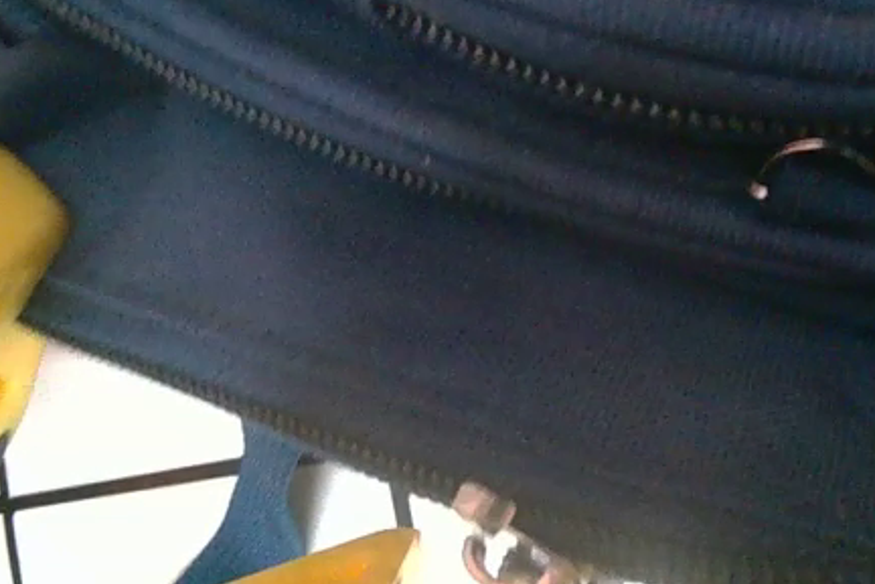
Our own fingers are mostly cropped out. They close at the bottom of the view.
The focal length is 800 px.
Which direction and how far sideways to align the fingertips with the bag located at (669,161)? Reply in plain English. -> About 1.2 centimetres to the right.
